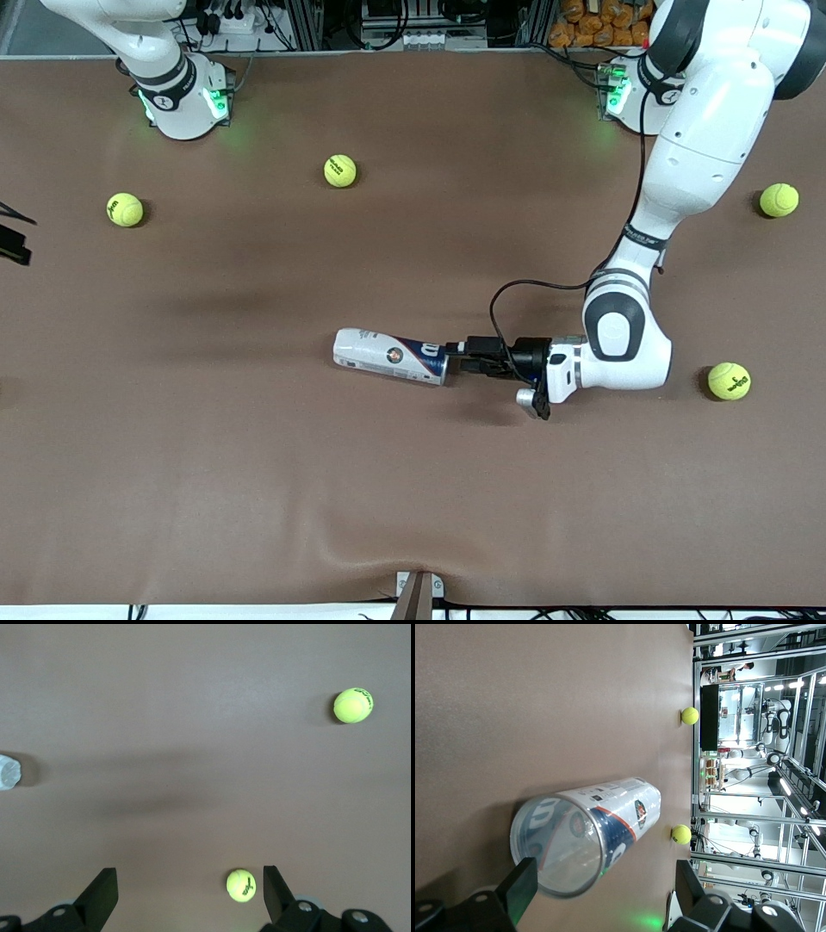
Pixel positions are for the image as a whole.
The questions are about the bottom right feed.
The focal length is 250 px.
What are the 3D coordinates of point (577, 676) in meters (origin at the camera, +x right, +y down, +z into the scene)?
(-0.048, -0.110, 0.262)

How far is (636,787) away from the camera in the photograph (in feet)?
0.906

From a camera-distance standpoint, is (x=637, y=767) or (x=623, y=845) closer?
(x=623, y=845)

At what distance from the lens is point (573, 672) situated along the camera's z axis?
0.255 meters

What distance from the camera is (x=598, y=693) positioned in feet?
1.016

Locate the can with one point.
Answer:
(586, 834)

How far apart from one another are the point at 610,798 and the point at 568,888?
0.075 metres

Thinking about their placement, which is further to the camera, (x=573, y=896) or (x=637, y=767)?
(x=637, y=767)

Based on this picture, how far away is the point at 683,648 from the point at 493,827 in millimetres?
1012

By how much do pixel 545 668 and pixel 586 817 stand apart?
13.7 centimetres

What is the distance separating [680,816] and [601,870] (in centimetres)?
90.3

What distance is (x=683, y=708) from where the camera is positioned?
101.7 cm

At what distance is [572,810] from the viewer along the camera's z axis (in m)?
0.251

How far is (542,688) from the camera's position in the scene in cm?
21.2

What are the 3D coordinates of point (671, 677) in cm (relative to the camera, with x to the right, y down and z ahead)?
(15.0, -31.5, 75.7)

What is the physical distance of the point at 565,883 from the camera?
18.3 cm

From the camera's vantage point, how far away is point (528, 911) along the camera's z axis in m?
0.204

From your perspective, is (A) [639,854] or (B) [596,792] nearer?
(B) [596,792]
